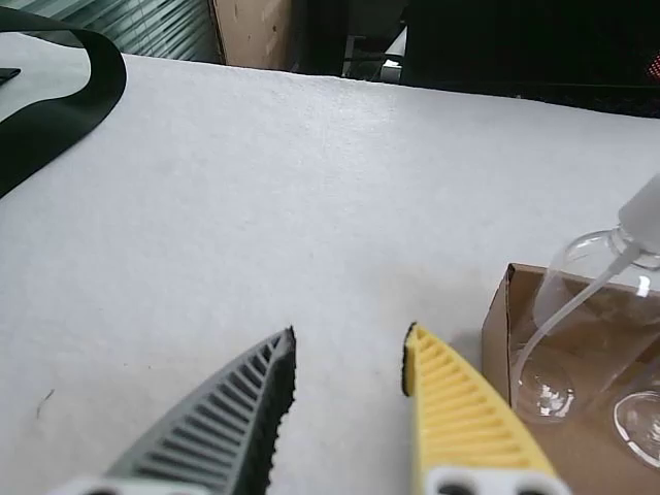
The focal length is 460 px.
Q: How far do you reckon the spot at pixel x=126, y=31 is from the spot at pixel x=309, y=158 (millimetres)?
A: ~641 mm.
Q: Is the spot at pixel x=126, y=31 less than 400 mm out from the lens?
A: Nope.
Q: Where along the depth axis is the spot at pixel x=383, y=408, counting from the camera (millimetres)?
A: ~240 mm.
